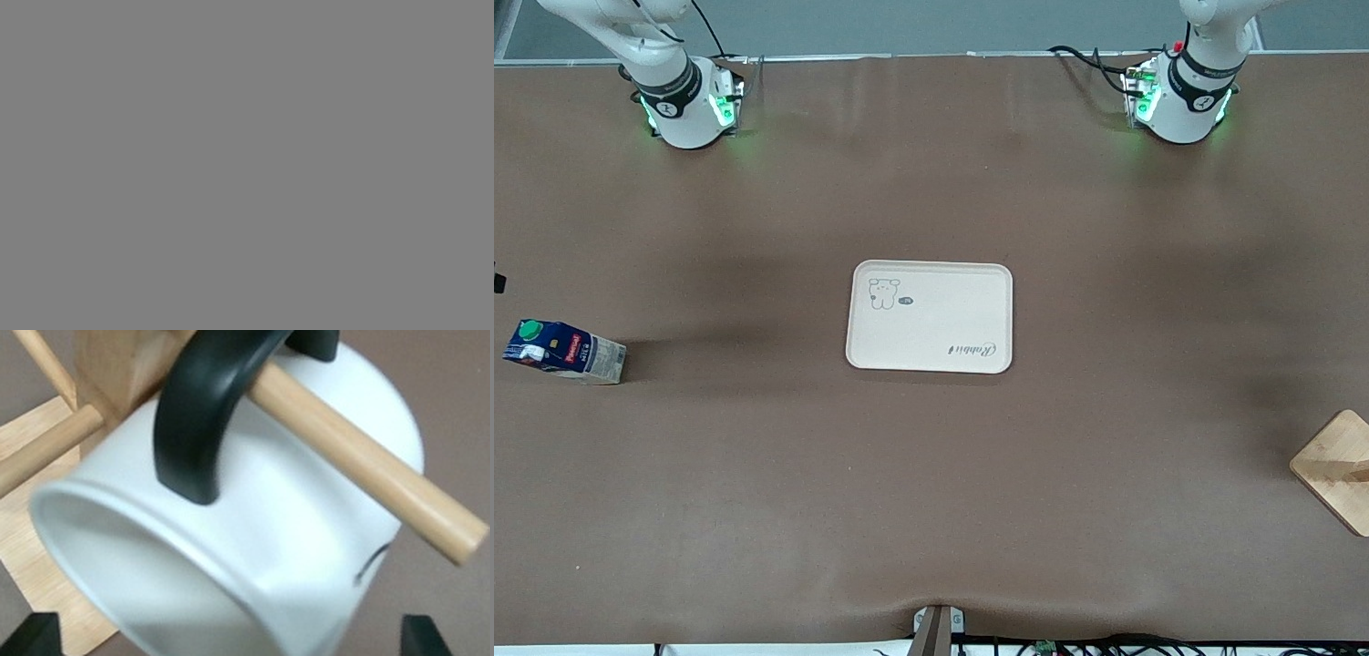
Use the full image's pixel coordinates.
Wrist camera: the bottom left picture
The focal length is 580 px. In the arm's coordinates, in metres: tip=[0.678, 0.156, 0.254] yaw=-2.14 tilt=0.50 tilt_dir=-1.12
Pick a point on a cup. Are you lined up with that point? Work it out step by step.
Cup: at (248, 556)
Where the gripper would land: (202, 642)
Gap right in the image: about -0.003 m
Gap up in the image: about 0.022 m
Image right, in the arm's axes = (cos(yaw), sin(yaw)) = (cos(-2.14), sin(-2.14)) = (-0.539, -0.842)
Image up, in the arm's axes = (-sin(yaw), cos(yaw)) = (0.842, -0.539)
Move = gap right * image right + gap up * image up = -0.003 * (-0.539, -0.842) + 0.022 * (0.842, -0.539) = (0.020, -0.009) m
New position = tip + move = (0.678, 0.156) + (0.020, -0.009) = (0.698, 0.147) m
Distance to move = sqrt(0.020^2 + (-0.009)^2) = 0.022 m
Lined up (within 0.02 m)? 0.022 >= 0.02, so no
